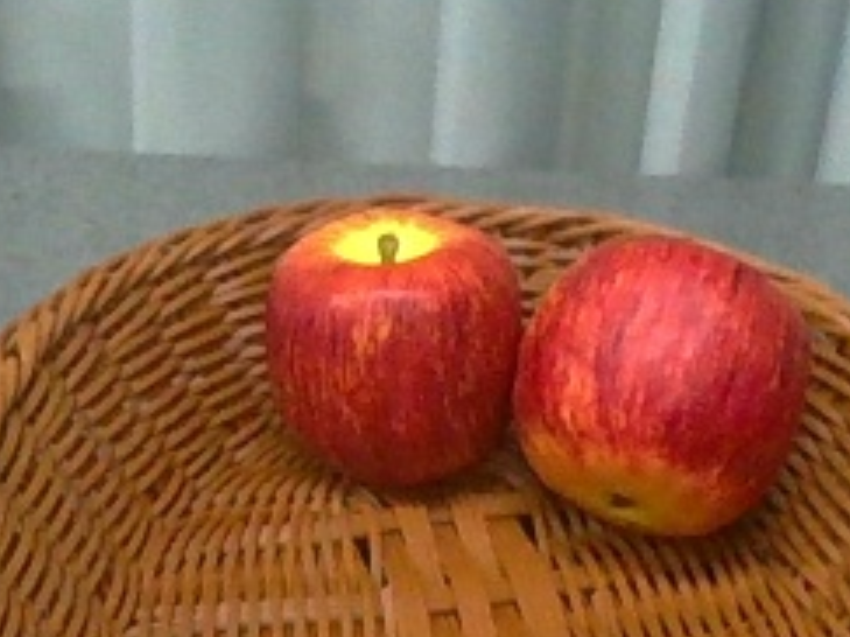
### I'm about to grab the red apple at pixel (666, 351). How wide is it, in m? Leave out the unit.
0.066

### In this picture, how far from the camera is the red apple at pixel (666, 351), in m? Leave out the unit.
0.319

